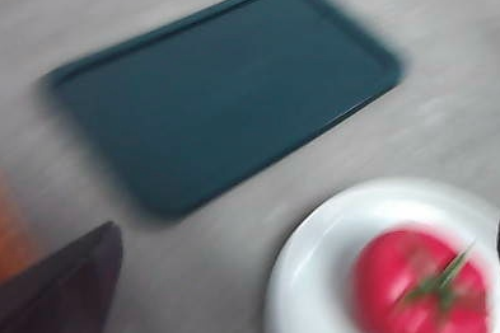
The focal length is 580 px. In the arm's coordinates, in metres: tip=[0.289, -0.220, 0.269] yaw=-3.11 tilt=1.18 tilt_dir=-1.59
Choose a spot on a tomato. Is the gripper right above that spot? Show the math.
Tomato: pixel (420, 295)
Where the gripper would land: below the image
Offset right in the image ≈ 0.078 m
Offset up in the image ≈ 0.089 m
Image right, in the arm's axes = (cos(yaw), sin(yaw)) = (cos(-3.11), sin(-3.11)) = (-1.000, -0.032)
Image up, in the arm's axes = (-sin(yaw), cos(yaw)) = (0.032, -1.000)
Move = offset right * image right + offset up * image up = 0.078 * (-1.000, -0.032) + 0.089 * (0.032, -1.000) = (-0.075, -0.091) m
New position = tip + move = (0.289, -0.220) + (-0.075, -0.091) = (0.214, -0.311) m
Distance to move = sqrt((-0.075)^2 + (-0.091)^2) = 0.118 m
Lined up (within 0.02 m)? 0.118 >= 0.02, so no
